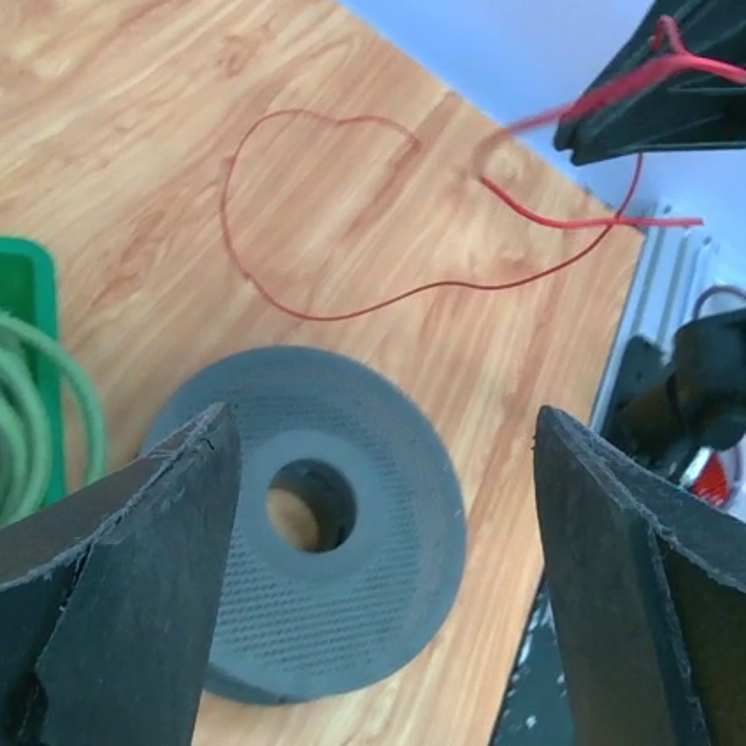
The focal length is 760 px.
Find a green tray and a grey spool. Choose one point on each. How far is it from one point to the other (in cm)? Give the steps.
Green tray: pixel (4, 264), depth ≈ 42.7 cm
Grey spool: pixel (334, 613), depth ≈ 40.3 cm
Offset in the image plane ≈ 26.6 cm
Depth offset = 42.7 - 40.3 = 2.4 cm
Total distance = sqrt(offset in the image plane^2 + depth offset^2) = sqrt(26.6^2 + 2.4^2) = 26.7 cm
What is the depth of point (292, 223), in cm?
60.4
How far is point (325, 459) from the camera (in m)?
0.445
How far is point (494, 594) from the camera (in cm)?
53.1
